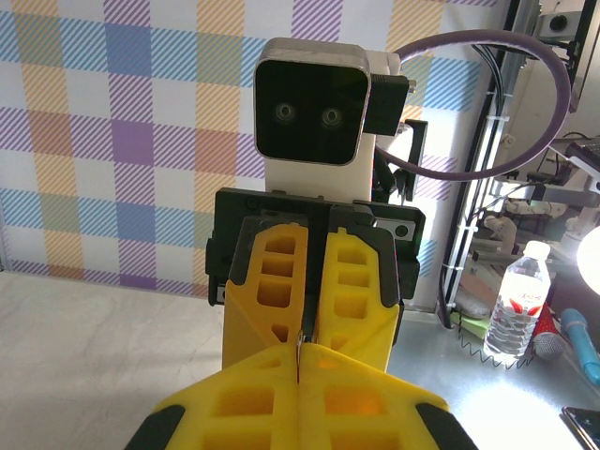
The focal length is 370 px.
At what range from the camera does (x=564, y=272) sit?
1.056 metres

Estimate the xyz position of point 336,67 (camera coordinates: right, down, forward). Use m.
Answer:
(0.014, -0.056, 0.129)

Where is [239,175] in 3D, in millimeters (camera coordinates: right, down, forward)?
(-115, -105, 766)

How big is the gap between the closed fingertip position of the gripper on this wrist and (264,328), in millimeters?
18

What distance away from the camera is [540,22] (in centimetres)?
61.9

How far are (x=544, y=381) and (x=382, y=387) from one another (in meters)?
0.740

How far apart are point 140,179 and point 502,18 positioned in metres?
0.757

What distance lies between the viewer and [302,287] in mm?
120

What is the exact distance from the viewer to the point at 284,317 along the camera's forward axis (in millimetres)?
110

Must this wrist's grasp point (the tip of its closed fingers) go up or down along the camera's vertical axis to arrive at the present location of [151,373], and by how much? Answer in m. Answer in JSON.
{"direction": "down", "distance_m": 0.190}

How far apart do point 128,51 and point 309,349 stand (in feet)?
2.561

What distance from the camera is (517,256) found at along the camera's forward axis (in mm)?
1159

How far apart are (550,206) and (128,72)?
1.227m

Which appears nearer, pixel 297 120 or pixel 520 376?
pixel 297 120

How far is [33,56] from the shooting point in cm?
71.6

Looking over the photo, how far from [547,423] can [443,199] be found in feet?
1.341

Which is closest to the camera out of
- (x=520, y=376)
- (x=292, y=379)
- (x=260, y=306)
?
(x=292, y=379)

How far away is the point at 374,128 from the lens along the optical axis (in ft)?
0.491

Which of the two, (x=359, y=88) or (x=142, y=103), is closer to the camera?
(x=359, y=88)

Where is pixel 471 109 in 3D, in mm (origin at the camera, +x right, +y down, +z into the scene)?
(329, -219, 683)

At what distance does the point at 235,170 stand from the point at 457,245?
47.6 centimetres

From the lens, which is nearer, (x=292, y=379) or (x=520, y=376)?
(x=292, y=379)

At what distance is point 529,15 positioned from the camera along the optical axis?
61.8 centimetres

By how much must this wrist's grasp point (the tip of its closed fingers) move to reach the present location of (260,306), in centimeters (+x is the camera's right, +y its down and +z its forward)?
(-1.1, -1.1, 2.0)

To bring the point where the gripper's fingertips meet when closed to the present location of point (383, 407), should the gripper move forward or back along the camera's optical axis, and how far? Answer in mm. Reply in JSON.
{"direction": "back", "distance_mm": 28}

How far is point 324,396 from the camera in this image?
0.227 ft

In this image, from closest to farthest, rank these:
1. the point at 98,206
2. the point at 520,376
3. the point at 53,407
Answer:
the point at 53,407
the point at 520,376
the point at 98,206
